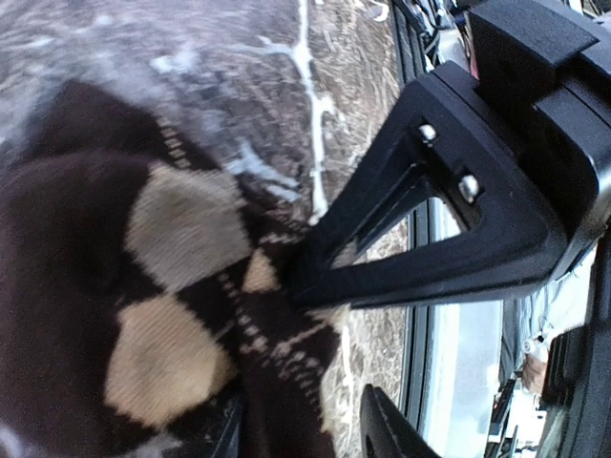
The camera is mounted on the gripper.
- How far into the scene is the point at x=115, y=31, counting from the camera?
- Close to 7.6 centimeters.
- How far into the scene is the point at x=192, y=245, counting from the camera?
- Close to 8.3 centimeters.
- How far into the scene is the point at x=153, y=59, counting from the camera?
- Close to 8.6 centimeters.
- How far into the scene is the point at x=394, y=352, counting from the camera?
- Close to 18.7 centimeters.
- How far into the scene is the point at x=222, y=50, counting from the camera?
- Close to 10.7 centimeters.
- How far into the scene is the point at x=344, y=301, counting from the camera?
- Close to 8.9 centimeters.
